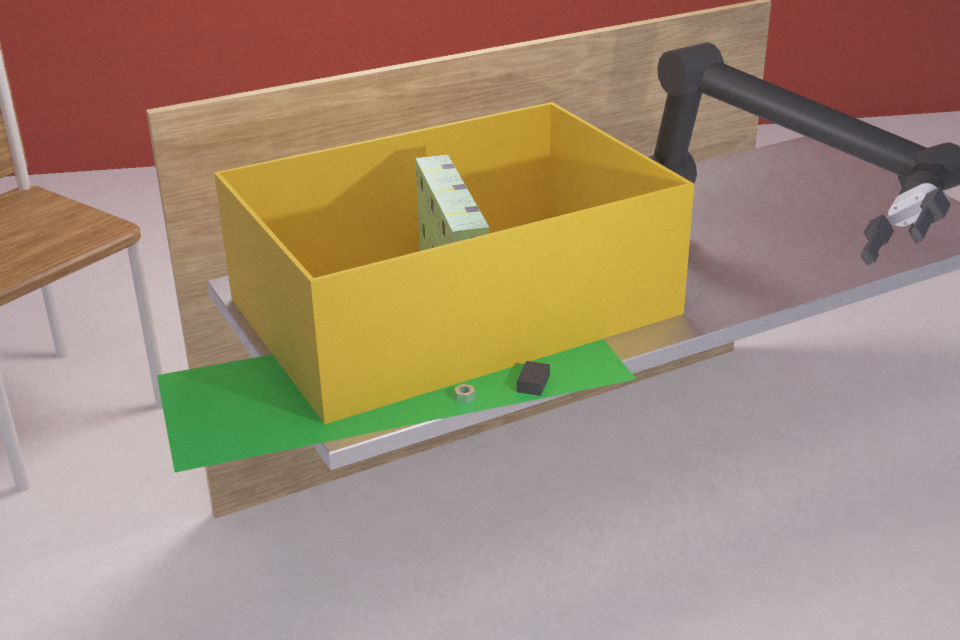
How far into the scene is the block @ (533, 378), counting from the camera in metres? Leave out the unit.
1.68
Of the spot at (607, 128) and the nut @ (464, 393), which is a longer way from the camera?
spot at (607, 128)
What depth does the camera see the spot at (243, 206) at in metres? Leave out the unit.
1.71
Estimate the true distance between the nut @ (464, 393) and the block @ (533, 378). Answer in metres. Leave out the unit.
0.10
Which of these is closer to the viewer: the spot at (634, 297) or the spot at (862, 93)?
spot at (634, 297)
